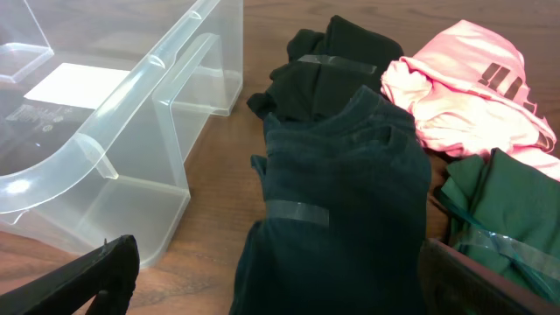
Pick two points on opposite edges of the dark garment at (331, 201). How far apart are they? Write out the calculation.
Real size ≈ 11.9 cm
Edge pixels: (264, 199), (424, 206)
Size in the image = √((424 − 264)² + (206 − 199)²) = 160 px
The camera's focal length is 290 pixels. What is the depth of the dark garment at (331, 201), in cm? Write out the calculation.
Distance = focal length × real size ÷ size in the image = 290 × 11.9 ÷ 160 = 21.6 cm
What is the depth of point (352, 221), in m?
0.20
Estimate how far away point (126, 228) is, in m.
0.17
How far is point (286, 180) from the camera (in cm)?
21.1
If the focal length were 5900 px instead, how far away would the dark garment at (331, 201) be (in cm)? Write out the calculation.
Distance = focal length × real size ÷ size in the image = 5900 × 11.9 ÷ 160 = 438.8 cm
